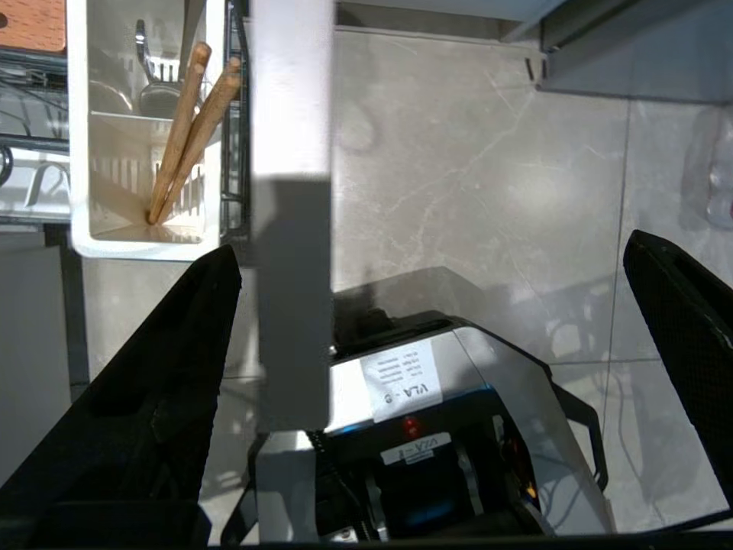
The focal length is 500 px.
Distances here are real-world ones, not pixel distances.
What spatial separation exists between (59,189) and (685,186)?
3.654ft

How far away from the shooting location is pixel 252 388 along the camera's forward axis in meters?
0.933

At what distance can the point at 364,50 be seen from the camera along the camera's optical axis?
0.868m

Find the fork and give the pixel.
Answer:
(151, 76)

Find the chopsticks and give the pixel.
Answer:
(191,130)

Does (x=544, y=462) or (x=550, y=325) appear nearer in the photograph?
(x=544, y=462)

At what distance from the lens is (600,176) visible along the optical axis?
0.975m

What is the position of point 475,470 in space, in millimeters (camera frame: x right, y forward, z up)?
(178, 800, -322)

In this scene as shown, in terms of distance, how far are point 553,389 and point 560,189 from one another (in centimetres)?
41.4

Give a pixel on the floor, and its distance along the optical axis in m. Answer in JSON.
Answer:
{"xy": [499, 175], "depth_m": 0.940}

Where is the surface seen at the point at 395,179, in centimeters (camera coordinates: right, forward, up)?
(5.3, 91.1, 17.5)

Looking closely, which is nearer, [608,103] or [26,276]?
[26,276]

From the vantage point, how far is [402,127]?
2.944 ft

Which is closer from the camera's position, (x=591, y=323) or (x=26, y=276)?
(x=26, y=276)

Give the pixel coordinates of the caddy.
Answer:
(80,153)

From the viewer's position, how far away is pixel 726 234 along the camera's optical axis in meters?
1.028

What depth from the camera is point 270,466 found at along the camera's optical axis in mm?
695

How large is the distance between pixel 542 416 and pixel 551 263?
357 mm

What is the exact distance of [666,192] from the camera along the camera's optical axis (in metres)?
0.995

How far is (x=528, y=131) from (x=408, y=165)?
0.245 meters

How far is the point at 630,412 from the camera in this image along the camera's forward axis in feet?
3.508
